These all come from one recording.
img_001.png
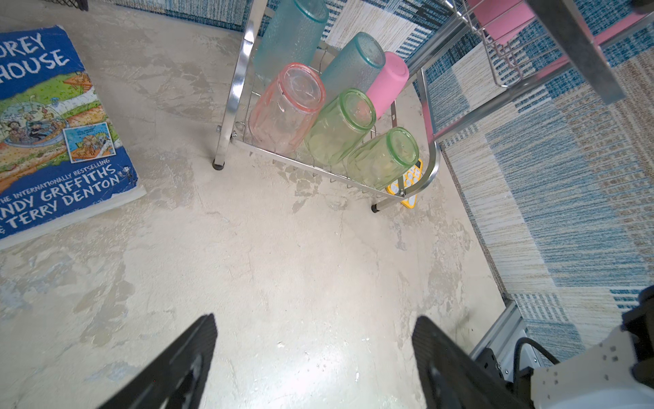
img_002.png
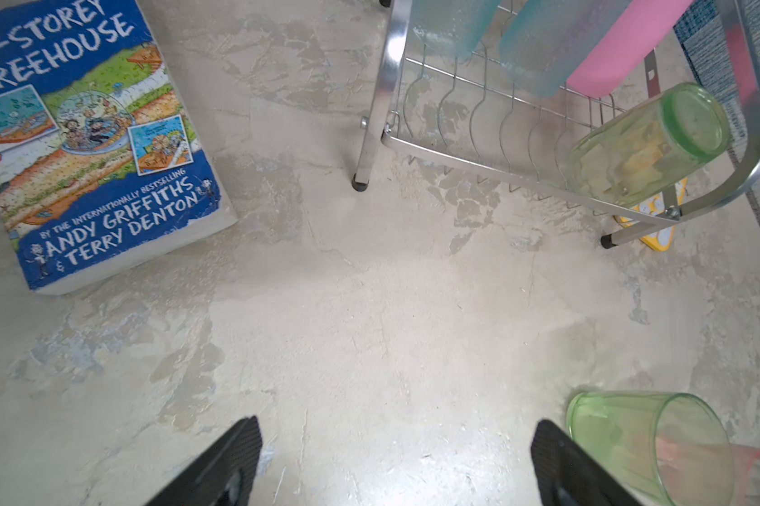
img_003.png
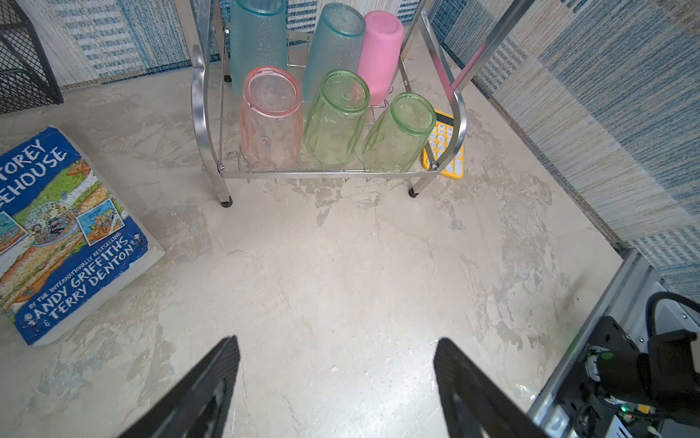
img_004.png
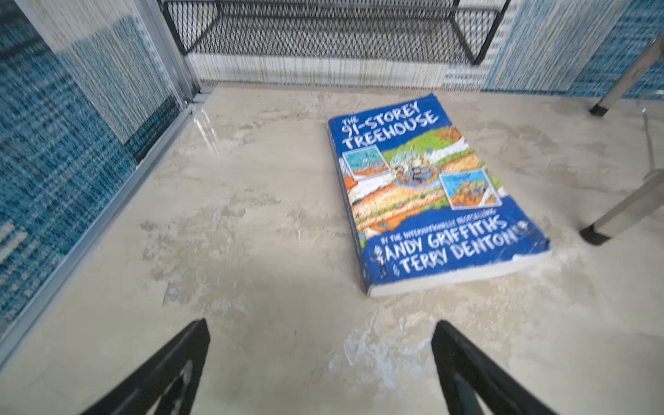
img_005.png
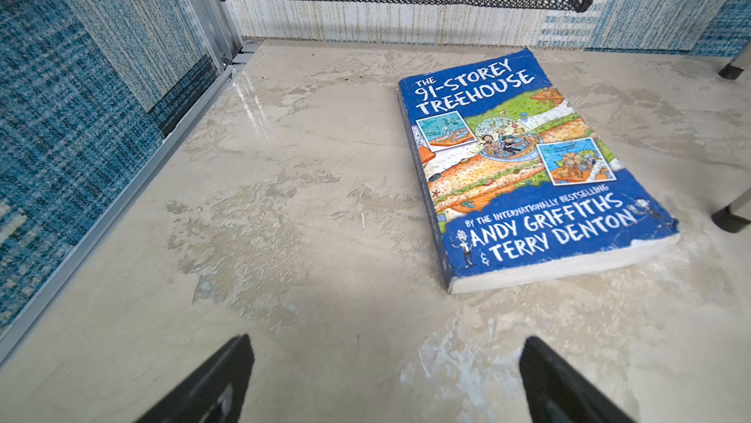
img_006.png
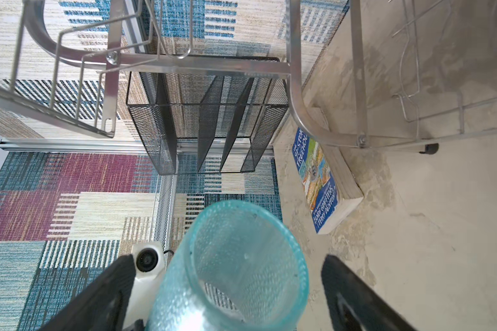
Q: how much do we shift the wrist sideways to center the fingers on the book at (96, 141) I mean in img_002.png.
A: Left by 215 mm.
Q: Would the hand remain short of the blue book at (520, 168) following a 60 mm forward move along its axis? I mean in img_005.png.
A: Yes.
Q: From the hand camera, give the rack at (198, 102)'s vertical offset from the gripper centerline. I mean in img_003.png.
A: Up by 70 mm.
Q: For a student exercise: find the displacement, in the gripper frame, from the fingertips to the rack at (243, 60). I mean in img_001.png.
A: Left by 69 mm, up by 100 mm, forward by 209 mm.
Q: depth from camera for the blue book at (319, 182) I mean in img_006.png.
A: 397 mm.
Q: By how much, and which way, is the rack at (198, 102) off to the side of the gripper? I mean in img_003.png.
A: Left by 128 mm.
